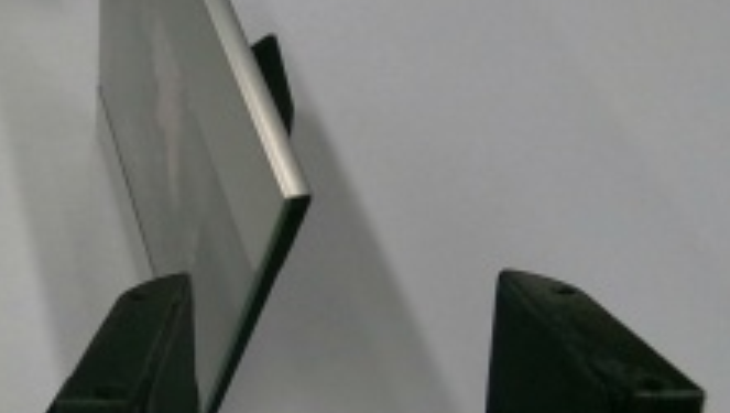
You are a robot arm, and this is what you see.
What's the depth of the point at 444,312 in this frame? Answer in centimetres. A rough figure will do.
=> approx. 30 centimeters
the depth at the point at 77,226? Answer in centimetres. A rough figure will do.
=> approx. 30 centimeters
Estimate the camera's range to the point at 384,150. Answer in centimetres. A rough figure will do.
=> approx. 33 centimeters
